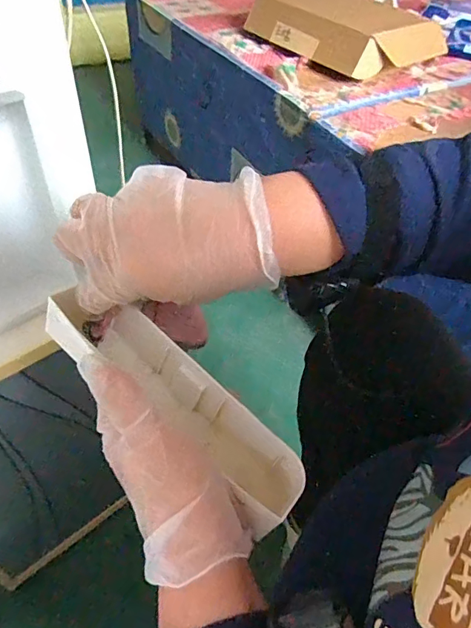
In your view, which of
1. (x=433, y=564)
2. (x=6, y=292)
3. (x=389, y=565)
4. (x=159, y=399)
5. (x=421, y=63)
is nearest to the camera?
(x=433, y=564)

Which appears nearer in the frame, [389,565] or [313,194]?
[389,565]

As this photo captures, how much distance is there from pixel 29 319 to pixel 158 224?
31.4 cm

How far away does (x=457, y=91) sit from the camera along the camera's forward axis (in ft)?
3.310

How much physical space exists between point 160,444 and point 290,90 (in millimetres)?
898

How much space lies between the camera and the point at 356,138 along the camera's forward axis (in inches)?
33.56

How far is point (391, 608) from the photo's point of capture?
0.683 feet

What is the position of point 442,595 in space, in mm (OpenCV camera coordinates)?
(86, 117, 188)

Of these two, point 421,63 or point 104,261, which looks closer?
point 104,261

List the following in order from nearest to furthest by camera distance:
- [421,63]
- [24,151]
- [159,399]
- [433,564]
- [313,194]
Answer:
[433,564] → [313,194] → [159,399] → [24,151] → [421,63]

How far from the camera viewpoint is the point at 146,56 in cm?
146.6

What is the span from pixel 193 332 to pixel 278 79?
0.774 m

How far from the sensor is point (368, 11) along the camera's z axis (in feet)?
3.872

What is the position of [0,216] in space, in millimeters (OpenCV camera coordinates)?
(-235, -97, 469)

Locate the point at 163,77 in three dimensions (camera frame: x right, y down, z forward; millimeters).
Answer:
(-216, -706, 1406)

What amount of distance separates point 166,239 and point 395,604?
22.4 cm

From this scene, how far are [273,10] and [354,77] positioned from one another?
9.67 inches

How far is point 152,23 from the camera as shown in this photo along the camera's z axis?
134.7 cm

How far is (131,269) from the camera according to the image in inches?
11.01

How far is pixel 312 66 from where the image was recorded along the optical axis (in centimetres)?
105.1

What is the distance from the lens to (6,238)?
486 millimetres

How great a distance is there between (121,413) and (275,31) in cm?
109.5

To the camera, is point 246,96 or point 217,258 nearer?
point 217,258
